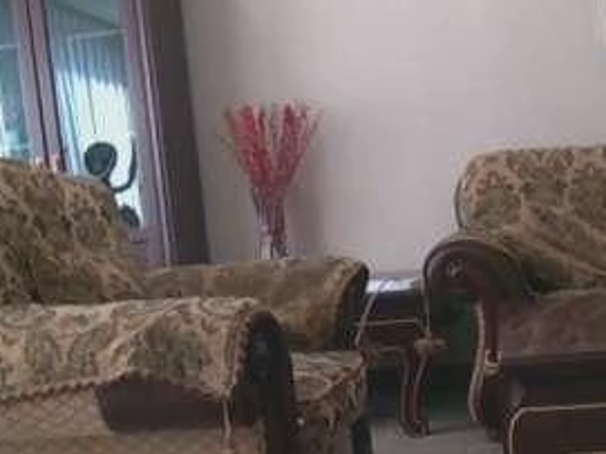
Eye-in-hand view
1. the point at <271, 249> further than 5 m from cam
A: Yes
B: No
B
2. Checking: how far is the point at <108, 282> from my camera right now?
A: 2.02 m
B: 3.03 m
A
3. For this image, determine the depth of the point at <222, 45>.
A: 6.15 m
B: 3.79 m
B
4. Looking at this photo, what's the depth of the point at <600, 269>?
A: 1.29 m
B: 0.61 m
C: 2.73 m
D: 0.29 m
C
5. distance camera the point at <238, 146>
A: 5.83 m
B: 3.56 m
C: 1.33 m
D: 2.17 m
B
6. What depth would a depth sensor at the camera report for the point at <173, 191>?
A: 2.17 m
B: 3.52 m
B
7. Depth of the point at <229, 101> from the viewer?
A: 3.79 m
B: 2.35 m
A
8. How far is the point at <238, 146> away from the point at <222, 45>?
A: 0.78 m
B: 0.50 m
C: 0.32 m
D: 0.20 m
B
